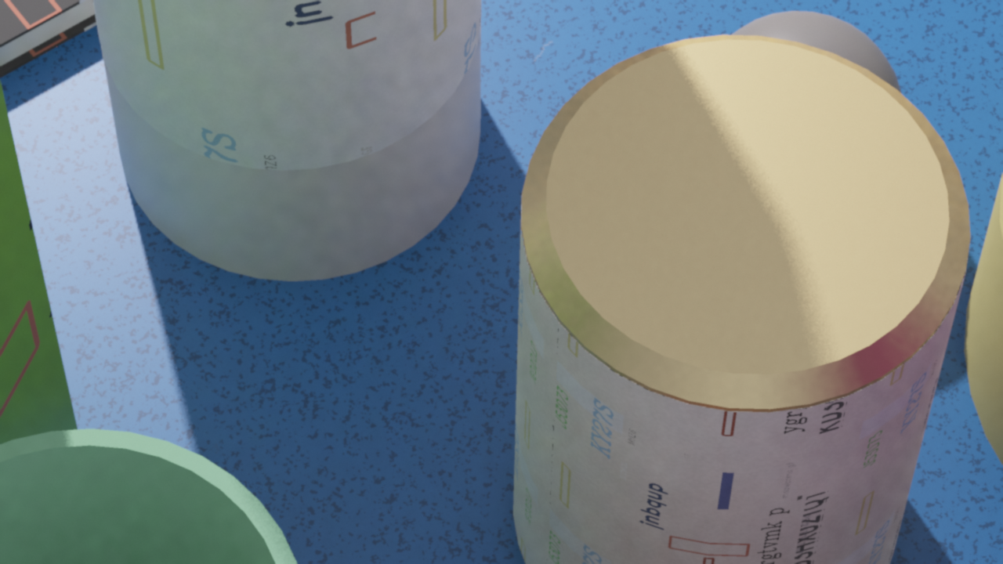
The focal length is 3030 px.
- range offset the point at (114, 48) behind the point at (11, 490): 4.0 inches
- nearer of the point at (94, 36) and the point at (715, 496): the point at (715, 496)
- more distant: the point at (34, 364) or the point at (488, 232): the point at (488, 232)
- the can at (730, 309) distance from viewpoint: 19.1 inches
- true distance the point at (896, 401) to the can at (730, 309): 1.3 inches
